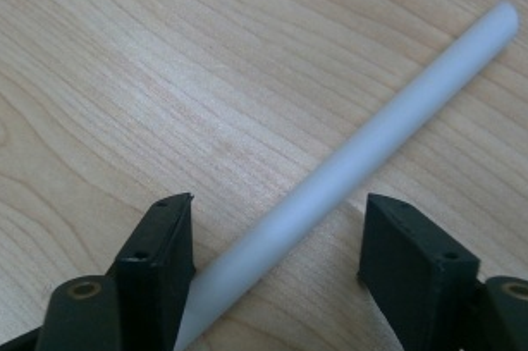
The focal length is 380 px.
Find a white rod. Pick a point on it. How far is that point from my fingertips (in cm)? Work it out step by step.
Where the fingertips would meet: at (276, 219), depth ≈ 11.2 cm
White rod: at (363, 164), depth ≈ 10.8 cm
Forward = object depth - fingertip depth = 10.8 - 11.2 = -0.4 cm
Right of the fingertips ≈ 2.5 cm
Down from the fingertips ≈ -1.6 cm
Straight-line distance = sqrt(forward^2 + right^2 + down^2) = sqrt((-0.4)^2 + 2.5^2 + (-1.6)^2) = 3.0 cm
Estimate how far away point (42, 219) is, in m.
0.12
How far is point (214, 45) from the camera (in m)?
0.12
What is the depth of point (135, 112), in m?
0.12
